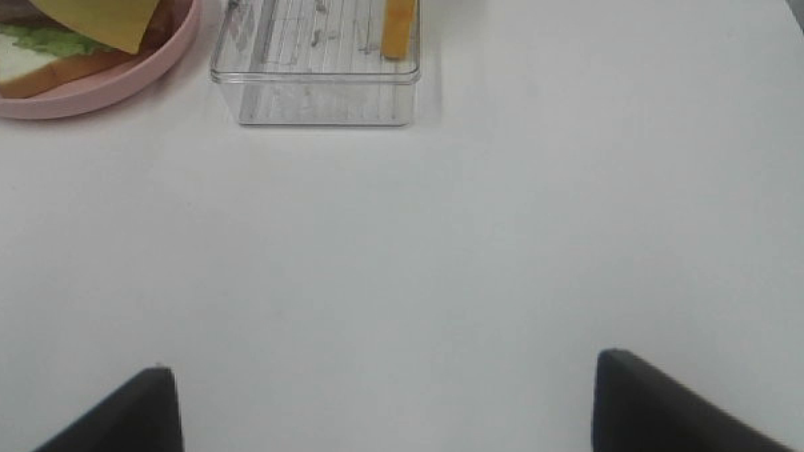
How far forward must the end effector still travel before its fingertips draw even with the plate at [106, 88]?
roughly 34.7 cm
Tell me which way, left or right, the TCP should go for the plate at [106, 88].
left
Tell me whether the hand should shift up or down, as the wrist camera sees it, to point at the cheese at [108, 10].
up
